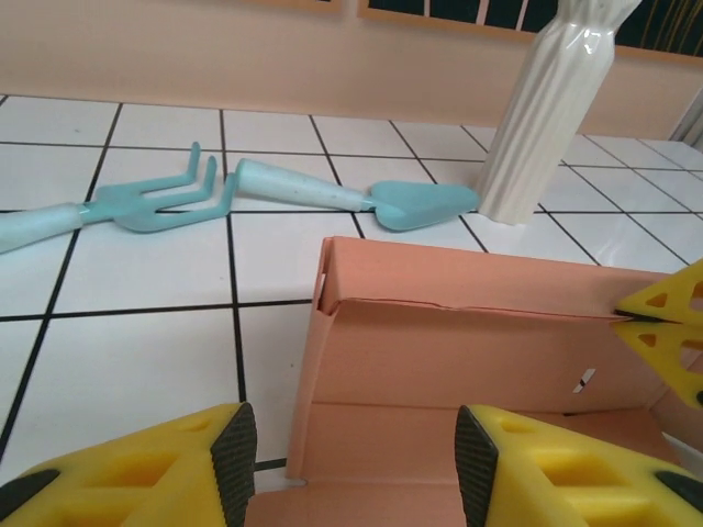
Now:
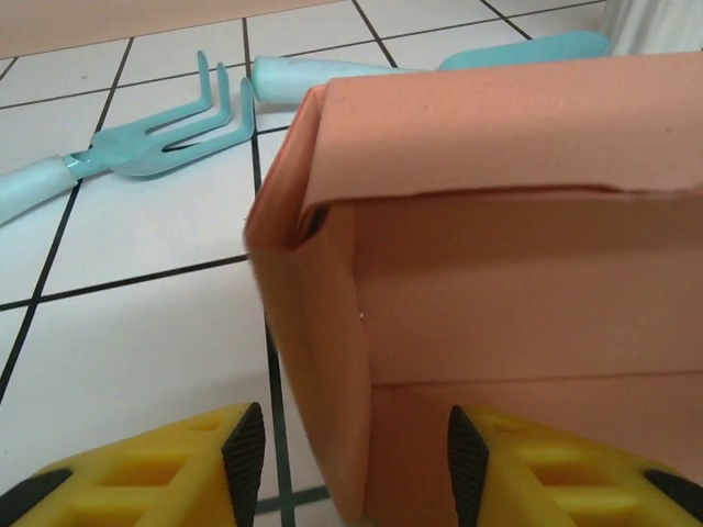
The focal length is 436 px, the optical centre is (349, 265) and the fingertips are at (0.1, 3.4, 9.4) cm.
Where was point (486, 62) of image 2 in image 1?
[402, 193]
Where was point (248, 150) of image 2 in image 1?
[224, 225]
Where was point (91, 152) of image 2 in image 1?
[97, 203]
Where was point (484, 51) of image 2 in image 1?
[402, 184]
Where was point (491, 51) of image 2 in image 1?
[407, 185]
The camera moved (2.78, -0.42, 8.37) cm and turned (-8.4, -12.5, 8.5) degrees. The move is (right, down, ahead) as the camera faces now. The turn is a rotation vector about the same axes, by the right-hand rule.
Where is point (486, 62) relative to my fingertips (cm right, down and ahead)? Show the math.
In image 1: (402, 193)
Lens distortion: too large to triangulate
Depth ≈ 26.6 cm
Right of the camera ≈ 8.4 cm
Down from the camera ≈ -12.6 cm
From the fingertips = (right, down, depth) - fingertips = (8.4, -12.6, 26.6) - (0.1, 3.4, 9.4) = (8.3, -16.0, 17.2) cm
Between the fingers? no
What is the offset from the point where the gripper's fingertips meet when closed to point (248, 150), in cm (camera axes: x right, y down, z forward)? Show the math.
In image 1: (224, 225)
Lens distortion: small
With the camera's turn undone = (224, 225) rotated by (8.4, 12.5, -8.5) degrees = (312, 174)
Shift in x = 312 - 248 = 64 px
Pixels from centre = 312 - 349 = -37 px
Depth = (focal length * move right - pixels from centre * move ahead) / shift = (436 * 2.78 - (-37) * 8.37) / 64 = (1212.08 - (-309.69)) / 64 = 1521.77 / 64 = 23.8 cm
Right of the camera = (x - centre x) * depth / focal length = (248 - 349) * 23.8 / 436 = -5.5 cm
Down from the camera = (y - centre y) * depth / focal length = (150 - 265) * 23.8 / 436 = -6.3 cm
From the fingertips = (right, down, depth) - fingertips = (-5.5, -6.3, 23.8) - (0.1, 3.4, 9.4) = (-5.6, -9.7, 14.4) cm
Between the fingers? no
